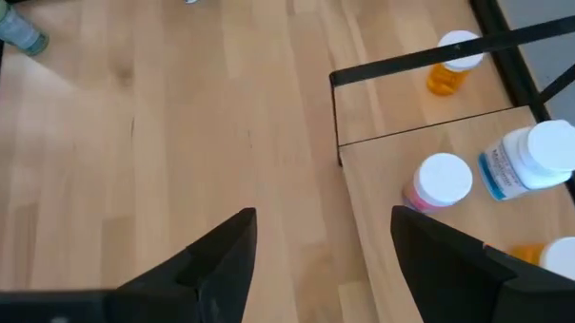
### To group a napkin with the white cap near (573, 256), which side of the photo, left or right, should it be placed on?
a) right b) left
a)

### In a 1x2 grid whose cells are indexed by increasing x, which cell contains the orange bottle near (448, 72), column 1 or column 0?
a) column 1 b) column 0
a)

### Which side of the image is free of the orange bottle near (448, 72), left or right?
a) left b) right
a)

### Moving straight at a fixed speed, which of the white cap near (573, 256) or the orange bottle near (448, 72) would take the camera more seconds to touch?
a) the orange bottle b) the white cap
a)

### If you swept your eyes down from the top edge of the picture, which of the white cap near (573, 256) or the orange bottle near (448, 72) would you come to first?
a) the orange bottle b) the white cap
a)

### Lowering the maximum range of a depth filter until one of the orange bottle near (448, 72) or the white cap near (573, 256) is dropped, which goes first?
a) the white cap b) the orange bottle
b)

